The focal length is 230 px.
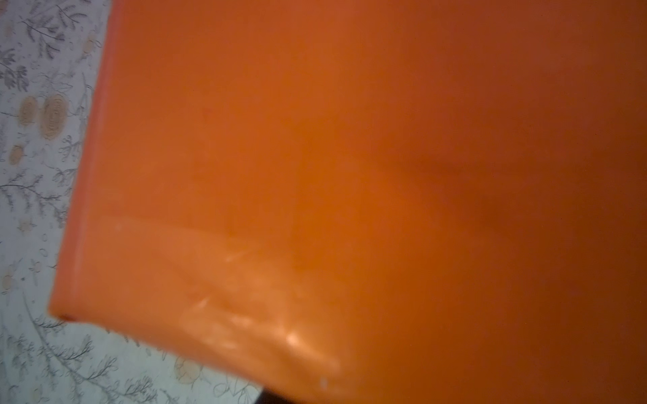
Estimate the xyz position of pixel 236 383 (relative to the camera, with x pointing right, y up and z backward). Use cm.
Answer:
(-4.7, -9.7, -12.8)

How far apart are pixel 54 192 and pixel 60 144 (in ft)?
0.13

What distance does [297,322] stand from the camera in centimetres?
11.8

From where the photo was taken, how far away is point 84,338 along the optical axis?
0.538ft

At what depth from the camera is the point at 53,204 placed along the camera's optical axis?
189 mm

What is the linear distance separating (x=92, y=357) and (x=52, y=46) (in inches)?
10.25

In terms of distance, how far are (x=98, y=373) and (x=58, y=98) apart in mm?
217

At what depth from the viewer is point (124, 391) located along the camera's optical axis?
0.490 ft

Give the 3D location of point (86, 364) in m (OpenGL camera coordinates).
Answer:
(-0.166, -0.110, -0.161)

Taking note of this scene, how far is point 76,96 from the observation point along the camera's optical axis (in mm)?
195

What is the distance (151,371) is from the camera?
145 mm

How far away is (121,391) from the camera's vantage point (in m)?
0.15

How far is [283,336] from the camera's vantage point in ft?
0.39

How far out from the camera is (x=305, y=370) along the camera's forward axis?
0.372 ft

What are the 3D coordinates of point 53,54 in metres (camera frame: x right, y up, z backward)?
(-0.249, 0.125, -0.211)
